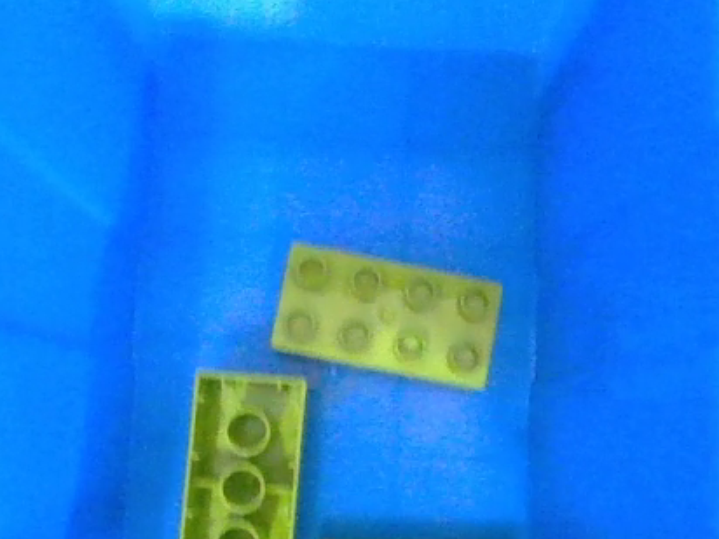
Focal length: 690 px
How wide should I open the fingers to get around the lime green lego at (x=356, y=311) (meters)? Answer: approximately 0.032 meters
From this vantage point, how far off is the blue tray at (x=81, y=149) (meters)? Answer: approximately 0.178 meters
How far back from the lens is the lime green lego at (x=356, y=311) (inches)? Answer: approximately 8.0 inches
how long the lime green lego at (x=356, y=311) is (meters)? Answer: approximately 0.064 meters
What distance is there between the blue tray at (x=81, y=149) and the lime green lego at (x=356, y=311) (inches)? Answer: approximately 3.4 inches
